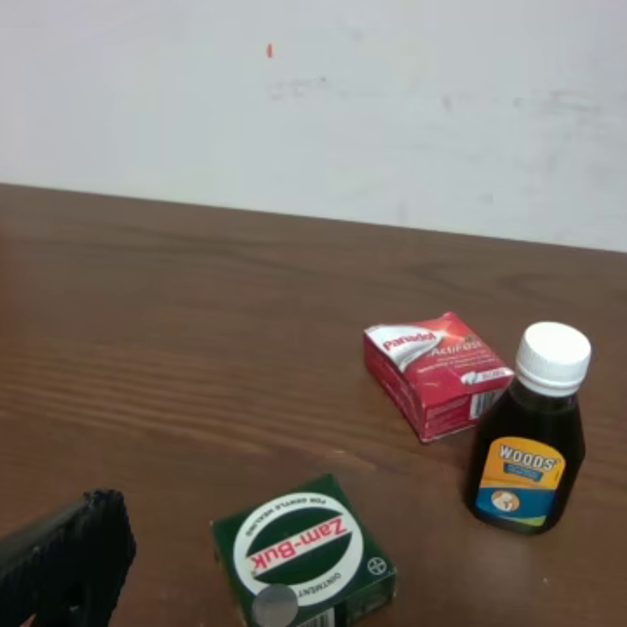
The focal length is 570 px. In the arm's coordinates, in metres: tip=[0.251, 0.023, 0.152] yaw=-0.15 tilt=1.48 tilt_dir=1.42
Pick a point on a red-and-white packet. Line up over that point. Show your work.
Red-and-white packet: pixel (434, 364)
Spot straight below the gripper: below the image
Offset right in the image ≈ 0.041 m
Offset up in the image ≈ 0.221 m
Image right, in the arm's axes = (cos(yaw), sin(yaw)) = (cos(-0.15), sin(-0.15)) = (0.989, -0.149)
Image up, in the arm's axes = (-sin(yaw), cos(yaw)) = (0.149, 0.989)
Move = offset right × image right + offset up × image up = 0.041 × (0.989, -0.149) + 0.221 × (0.149, 0.989) = (0.073, 0.212) m
New position = tip + move = (0.251, 0.023) + (0.073, 0.212) = (0.324, 0.235) m
Distance to move = √(0.073² + 0.212²) = 0.224 m
Lined up already (within 0.02 m)? 0.224 ≥ 0.02, so no
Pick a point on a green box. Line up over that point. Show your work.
Green box: pixel (309, 568)
Spot straight below the gripper: below the image
Offset right in the image ≈ -0.020 m
Offset up in the image ≈ 0.084 m
Image right, in the arm's axes = (cos(yaw), sin(yaw)) = (cos(-0.15), sin(-0.15)) = (0.989, -0.149)
Image up, in the arm's axes = (-sin(yaw), cos(yaw)) = (0.149, 0.989)
Move = offset right × image right + offset up × image up = -0.020 × (0.989, -0.149) + 0.084 × (0.149, 0.989) = (-0.007, 0.086) m
New position = tip + move = (0.251, 0.023) + (-0.007, 0.086) = (0.244, 0.109) m
Distance to move = √((-0.007)² + 0.086²) = 0.086 m
Lined up already (within 0.02 m)? 0.086 ≥ 0.02, so no
